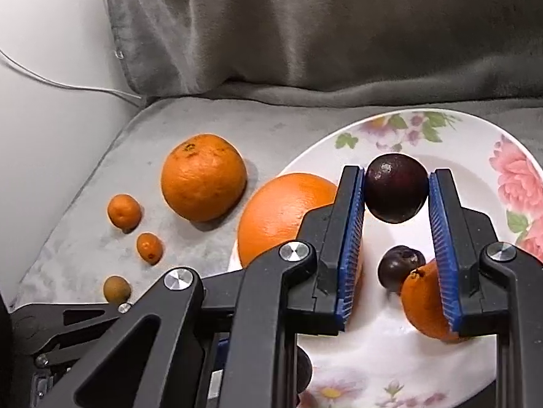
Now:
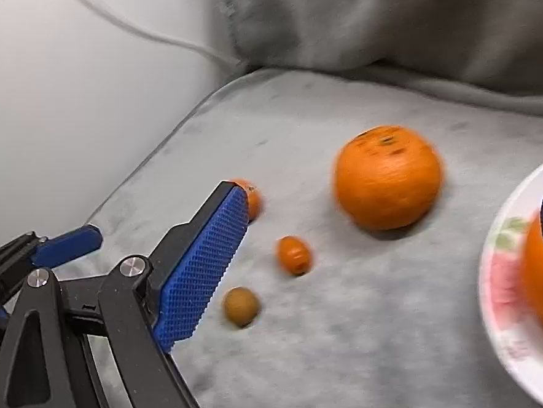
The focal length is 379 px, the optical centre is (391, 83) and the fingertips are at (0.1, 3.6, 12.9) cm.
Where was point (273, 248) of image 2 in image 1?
[135, 244]
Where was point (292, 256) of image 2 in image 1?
[143, 248]
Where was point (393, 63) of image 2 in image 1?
[241, 78]
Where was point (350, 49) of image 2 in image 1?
[198, 73]
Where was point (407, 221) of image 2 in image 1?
[216, 213]
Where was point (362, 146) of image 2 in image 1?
[174, 153]
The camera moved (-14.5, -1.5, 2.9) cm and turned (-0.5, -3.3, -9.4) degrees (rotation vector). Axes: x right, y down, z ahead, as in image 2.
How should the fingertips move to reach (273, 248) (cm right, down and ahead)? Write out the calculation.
Same point in image 1: (135, 244)
Lens distortion: too large to triangulate
Depth ≈ 25.5 cm
Right of the camera ≈ -8.9 cm
Down from the camera ≈ 12.4 cm
Offset = (right, down, depth) - fingertips = (-8.9, 12.4, 25.5) - (0.1, 3.6, 12.9) = (-9.0, 8.8, 12.6) cm
Between the fingers? no
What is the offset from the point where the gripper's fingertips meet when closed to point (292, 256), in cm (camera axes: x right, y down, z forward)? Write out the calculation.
Same point in image 1: (143, 248)
Lens distortion: too large to triangulate
Depth ≈ 22.8 cm
Right of the camera ≈ -6.7 cm
Down from the camera ≈ 11.6 cm
Offset = (right, down, depth) - fingertips = (-6.7, 11.6, 22.8) - (0.1, 3.6, 12.9) = (-6.8, 8.0, 9.9) cm
Between the fingers? no
